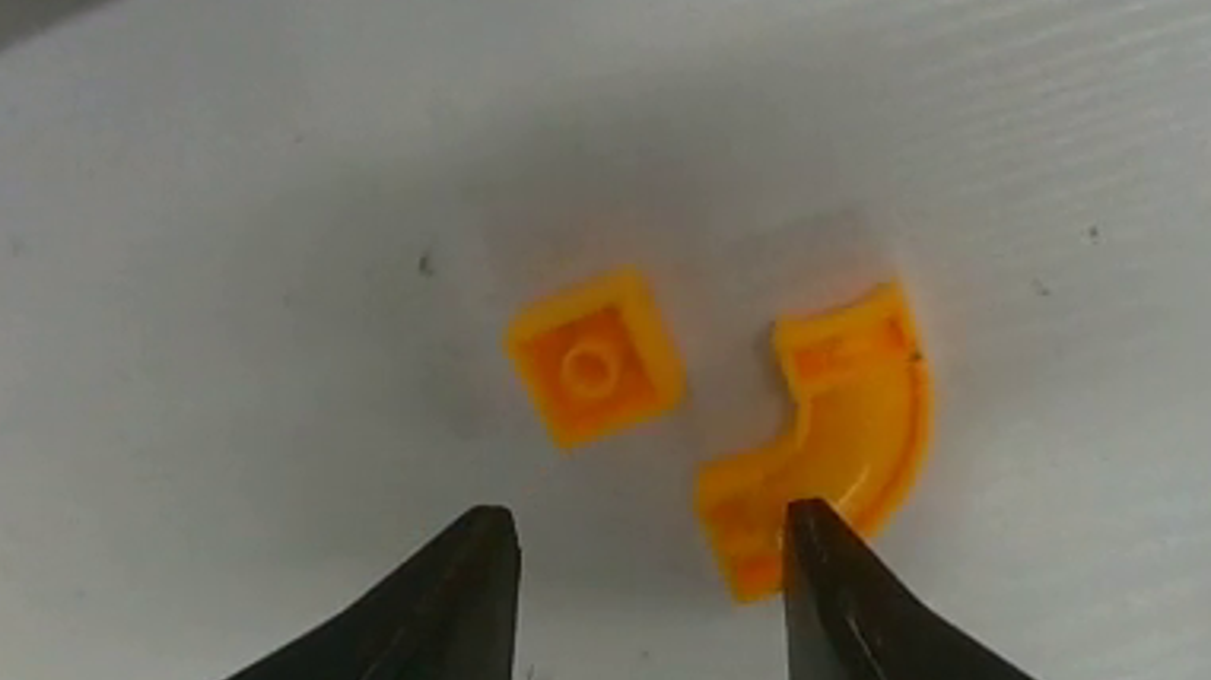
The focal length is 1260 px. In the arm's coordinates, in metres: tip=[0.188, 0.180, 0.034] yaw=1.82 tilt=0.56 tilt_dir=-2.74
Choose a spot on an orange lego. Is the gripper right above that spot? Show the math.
Orange lego: pixel (592, 351)
Spot straight below the gripper: (662, 485)
Error right in the picture ≈ -0.007 m
Error up in the picture ≈ 0.021 m
Picture right, in the arm's axes = (cos(yaw), sin(yaw)) = (cos(1.82), sin(1.82)) = (-0.247, 0.969)
Picture up, in the arm's axes = (-sin(yaw), cos(yaw)) = (-0.969, -0.247)
Move = error right · picture right + error up · picture up = -0.007 · (-0.247, 0.969) + 0.021 · (-0.969, -0.247) = (-0.019, -0.012) m
Goal = tip + move = (0.188, 0.180) + (-0.019, -0.012) = (0.169, 0.168) m
Length of the move = √((-0.019)² + (-0.012)²) = 0.022 m
Lined up (within 0.02 m)? 0.022 ≥ 0.02, so no
